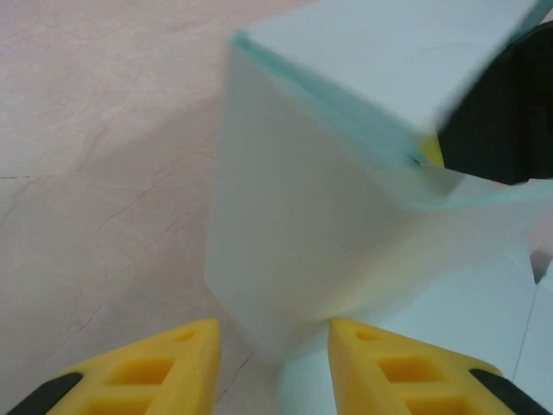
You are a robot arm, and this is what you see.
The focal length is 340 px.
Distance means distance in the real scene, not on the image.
How far is the spot at (262, 358) to the spot at (256, 35)? Reply in plain English. -> The Euclidean distance from the spot at (262, 358) to the spot at (256, 35) measures 16.6 cm.
How far is the spot at (71, 87) to the spot at (207, 299)? Reply in plain English. -> The Euclidean distance from the spot at (71, 87) to the spot at (207, 299) measures 20.0 cm.
How far is the spot at (50, 230) to the spot at (117, 149)? Reply in plain English. -> The Euclidean distance from the spot at (50, 230) to the spot at (117, 149) measures 6.9 cm.
The spot at (256, 35) is how far from the camera? Reply in plain English. -> The spot at (256, 35) appears at a camera distance of 6.3 cm.
The spot at (157, 111) or the spot at (50, 230), farther from camera? Reply in plain English. -> Looking at the spot at (157, 111) and the spot at (50, 230), the one further back is the spot at (157, 111).
